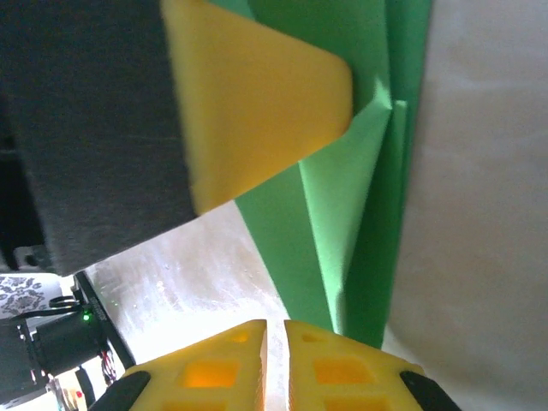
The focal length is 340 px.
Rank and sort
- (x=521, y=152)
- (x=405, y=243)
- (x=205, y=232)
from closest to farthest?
(x=521, y=152), (x=405, y=243), (x=205, y=232)

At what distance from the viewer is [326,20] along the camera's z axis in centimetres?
8.2

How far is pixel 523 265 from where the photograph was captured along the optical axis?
0.064 m

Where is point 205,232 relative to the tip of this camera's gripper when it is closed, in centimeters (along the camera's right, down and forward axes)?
(-3.3, -2.4, 6.6)

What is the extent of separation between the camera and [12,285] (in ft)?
2.093

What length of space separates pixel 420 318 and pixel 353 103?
0.056 meters

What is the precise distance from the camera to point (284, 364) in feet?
0.445

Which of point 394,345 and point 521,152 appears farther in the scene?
point 394,345

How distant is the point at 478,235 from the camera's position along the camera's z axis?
69mm

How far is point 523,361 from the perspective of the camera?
2.69 inches

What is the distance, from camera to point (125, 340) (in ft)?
1.164

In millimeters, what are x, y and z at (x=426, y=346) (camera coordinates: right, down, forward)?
(39, 35, 85)

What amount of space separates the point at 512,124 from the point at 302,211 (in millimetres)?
58

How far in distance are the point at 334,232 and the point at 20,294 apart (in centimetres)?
77.2

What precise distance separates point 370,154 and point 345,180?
0.010 m

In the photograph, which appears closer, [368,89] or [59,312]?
[368,89]

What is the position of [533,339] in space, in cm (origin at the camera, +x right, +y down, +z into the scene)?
(5.1, 2.6, 6.6)

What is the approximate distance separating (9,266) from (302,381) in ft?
0.227

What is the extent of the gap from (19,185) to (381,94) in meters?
0.083

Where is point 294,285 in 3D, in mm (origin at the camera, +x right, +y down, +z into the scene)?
(7, 26, 114)

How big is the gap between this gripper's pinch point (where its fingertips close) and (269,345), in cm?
5.2

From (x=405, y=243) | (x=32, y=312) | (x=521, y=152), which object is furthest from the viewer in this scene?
(x=32, y=312)

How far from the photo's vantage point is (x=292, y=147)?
0.066m

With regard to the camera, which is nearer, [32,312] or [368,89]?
[368,89]

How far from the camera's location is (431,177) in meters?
0.074

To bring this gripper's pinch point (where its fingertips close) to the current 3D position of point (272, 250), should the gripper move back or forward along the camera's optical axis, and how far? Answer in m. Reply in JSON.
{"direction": "forward", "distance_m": 0.027}

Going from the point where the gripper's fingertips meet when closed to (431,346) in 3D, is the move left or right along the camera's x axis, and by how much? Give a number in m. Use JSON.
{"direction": "right", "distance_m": 0.039}
